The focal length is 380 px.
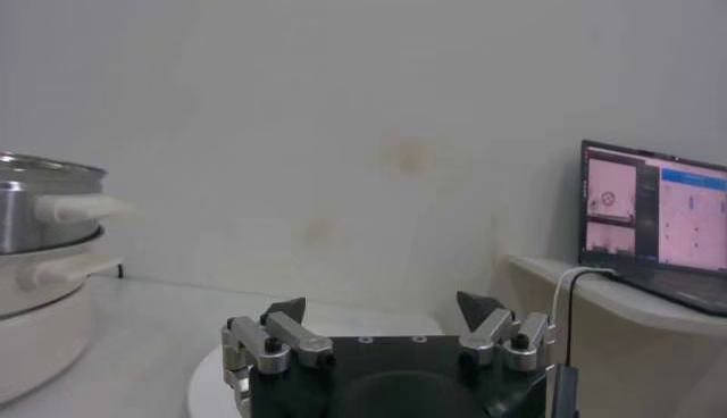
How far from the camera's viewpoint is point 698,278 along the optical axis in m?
0.698

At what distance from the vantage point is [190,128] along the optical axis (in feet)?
2.357

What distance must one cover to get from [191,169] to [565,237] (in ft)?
2.594

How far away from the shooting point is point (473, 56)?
29.76 inches

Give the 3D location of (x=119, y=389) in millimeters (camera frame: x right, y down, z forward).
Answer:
(-265, 186, 398)

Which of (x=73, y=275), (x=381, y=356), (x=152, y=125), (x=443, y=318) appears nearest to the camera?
(x=381, y=356)

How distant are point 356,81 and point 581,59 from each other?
479 millimetres

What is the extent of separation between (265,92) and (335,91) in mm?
137

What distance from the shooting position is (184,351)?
0.491 meters

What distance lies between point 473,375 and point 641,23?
965 mm

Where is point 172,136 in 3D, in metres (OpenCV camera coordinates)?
(-0.374, -0.152, 0.717)

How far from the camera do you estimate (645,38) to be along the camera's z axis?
2.602 ft

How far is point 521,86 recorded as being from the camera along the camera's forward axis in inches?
30.42

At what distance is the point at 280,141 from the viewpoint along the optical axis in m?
0.734

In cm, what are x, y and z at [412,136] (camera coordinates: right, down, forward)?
(9.4, -16.0, 75.9)

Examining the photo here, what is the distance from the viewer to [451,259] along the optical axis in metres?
0.789

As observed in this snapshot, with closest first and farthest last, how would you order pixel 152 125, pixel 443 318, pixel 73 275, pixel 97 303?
pixel 73 275
pixel 97 303
pixel 152 125
pixel 443 318

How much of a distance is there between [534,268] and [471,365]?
0.598 m

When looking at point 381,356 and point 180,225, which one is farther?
point 180,225

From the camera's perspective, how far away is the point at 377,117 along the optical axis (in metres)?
0.748

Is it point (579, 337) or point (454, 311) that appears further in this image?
point (454, 311)

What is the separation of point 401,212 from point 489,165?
0.209 m

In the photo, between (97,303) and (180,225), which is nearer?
(97,303)
